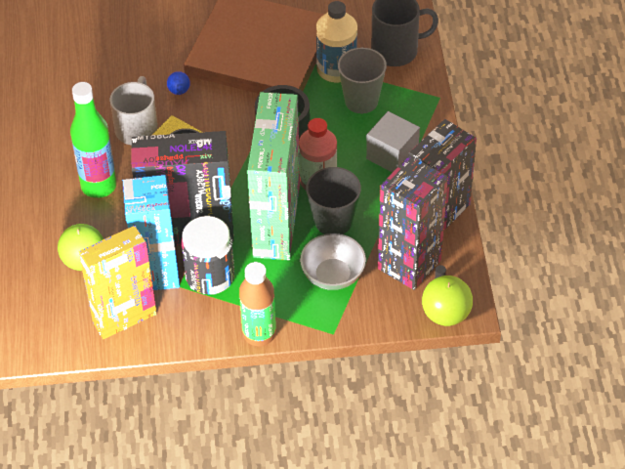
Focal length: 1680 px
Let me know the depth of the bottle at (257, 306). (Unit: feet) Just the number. 8.2
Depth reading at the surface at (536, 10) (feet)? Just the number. 13.4
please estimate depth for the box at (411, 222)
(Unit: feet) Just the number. 8.3
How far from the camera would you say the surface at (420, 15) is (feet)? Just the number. 9.6
